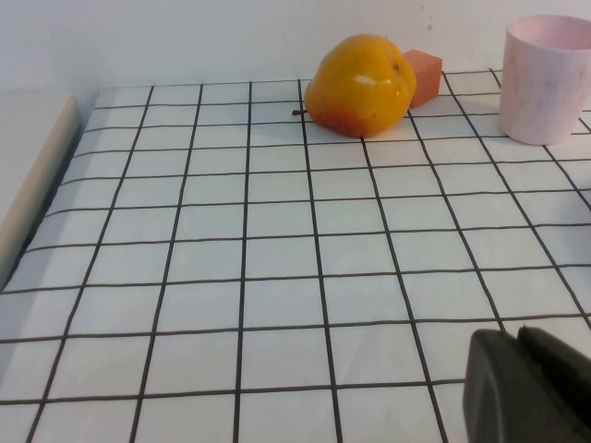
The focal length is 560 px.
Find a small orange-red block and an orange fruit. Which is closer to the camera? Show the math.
Small orange-red block: pixel (424, 76), depth ≈ 51.6 cm
Orange fruit: pixel (360, 85), depth ≈ 44.1 cm
Comparison: 44.1 < 51.6
Answer: orange fruit
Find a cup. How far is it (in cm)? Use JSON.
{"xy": [545, 77], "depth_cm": 43.0}
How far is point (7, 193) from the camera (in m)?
0.419
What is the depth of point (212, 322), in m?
0.329
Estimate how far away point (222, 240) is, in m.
0.386
